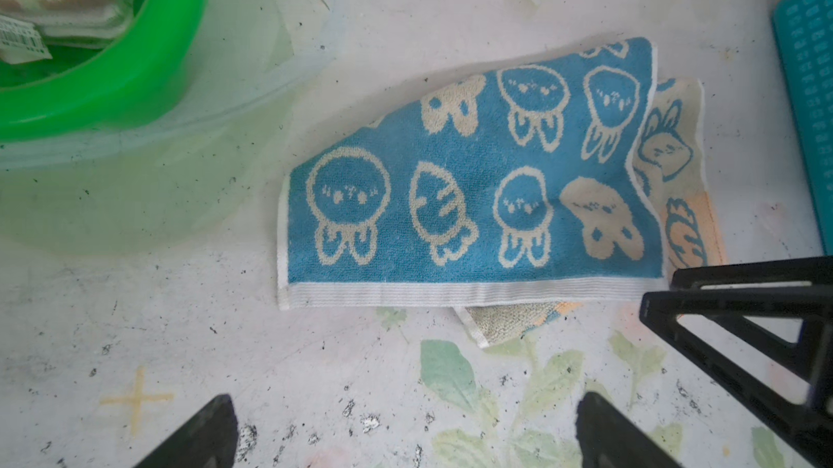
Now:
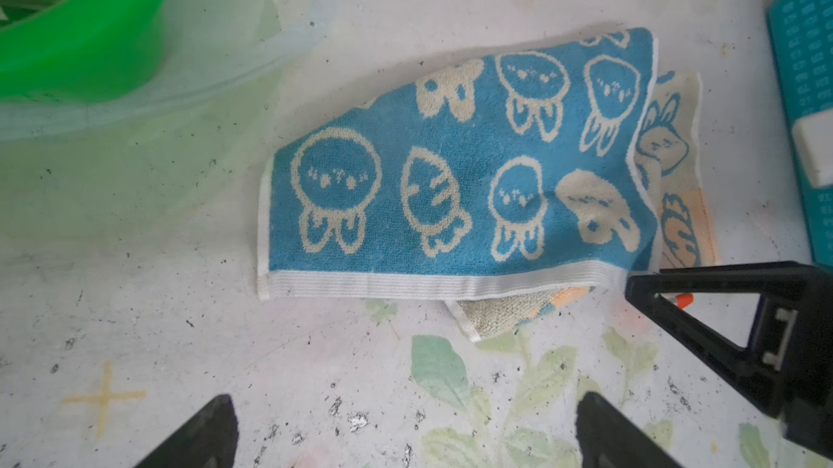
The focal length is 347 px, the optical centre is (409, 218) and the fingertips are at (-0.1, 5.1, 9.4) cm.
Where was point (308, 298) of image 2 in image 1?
[324, 308]
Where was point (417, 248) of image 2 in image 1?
[426, 258]
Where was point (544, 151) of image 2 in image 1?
[546, 161]
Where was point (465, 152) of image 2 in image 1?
[469, 164]
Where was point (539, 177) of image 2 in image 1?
[542, 186]
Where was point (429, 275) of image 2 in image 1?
[439, 283]
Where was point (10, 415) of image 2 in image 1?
[54, 415]
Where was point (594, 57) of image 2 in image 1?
[593, 68]
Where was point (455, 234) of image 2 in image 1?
[462, 242]
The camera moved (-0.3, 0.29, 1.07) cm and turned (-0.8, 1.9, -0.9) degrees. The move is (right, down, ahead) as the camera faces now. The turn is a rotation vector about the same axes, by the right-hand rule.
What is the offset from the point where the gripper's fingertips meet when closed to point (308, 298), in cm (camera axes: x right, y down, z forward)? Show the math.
Match in image 1: (324, 308)
Lens distortion: small
With the camera's turn undone = (324, 308) rotated by (0.8, -1.9, 0.9) degrees = (311, 302)
Shift in y = 302 - 298 = 4 px, too small to triangulate
Depth by eye ~ 20.0 cm
Right of the camera ~ -5.8 cm
Down from the camera ~ 4.3 cm
From the fingertips = (right, down, depth) - fingertips = (-5.8, 4.3, 20.0) - (-0.1, 5.1, 9.4) = (-5.7, -0.8, 10.6) cm
Between the fingers? no
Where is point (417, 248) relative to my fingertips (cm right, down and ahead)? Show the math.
Match in image 1: (426, 258)
Lens distortion: small
With the camera's turn undone = (426, 258) rotated by (0.8, -1.9, 0.9) degrees = (414, 253)
Shift in y = 253 - 248 = 5 px, too small to triangulate
Depth by eye ~ 21.0 cm
Right of the camera = (x - centre x) * depth / focal length = (417 - 409) * 21.0 / 347 = 0.5 cm
Down from the camera = (y - centre y) * depth / focal length = (248 - 218) * 21.0 / 347 = 1.8 cm
From the fingertips = (right, down, depth) - fingertips = (0.5, 1.8, 21.0) - (-0.1, 5.1, 9.4) = (0.6, -3.3, 11.6) cm
Between the fingers? no
